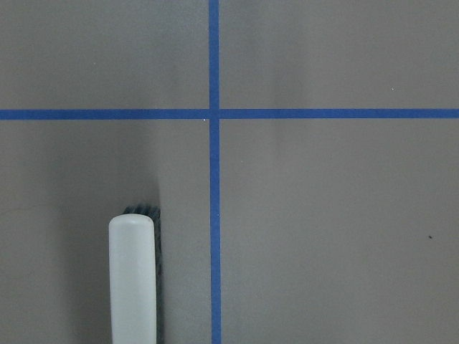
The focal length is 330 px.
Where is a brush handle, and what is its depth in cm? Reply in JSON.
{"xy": [131, 231], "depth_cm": 27.8}
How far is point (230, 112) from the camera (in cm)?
33.4
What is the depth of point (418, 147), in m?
0.349
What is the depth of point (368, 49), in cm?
34.0
